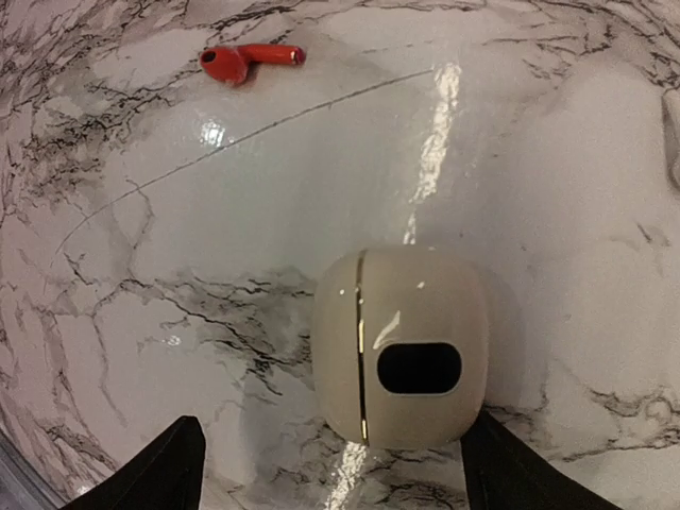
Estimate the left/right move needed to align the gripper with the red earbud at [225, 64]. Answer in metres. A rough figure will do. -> 0.03 m left, more or less.
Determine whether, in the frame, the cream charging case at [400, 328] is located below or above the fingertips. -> In the frame, the cream charging case at [400, 328] is above the fingertips.
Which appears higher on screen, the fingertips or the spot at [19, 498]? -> In the photo, the fingertips appear higher than the spot at [19, 498].
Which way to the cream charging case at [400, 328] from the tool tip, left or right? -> Easy: right.
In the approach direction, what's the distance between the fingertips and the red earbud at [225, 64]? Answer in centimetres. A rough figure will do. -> The red earbud at [225, 64] is 5 cm ahead.
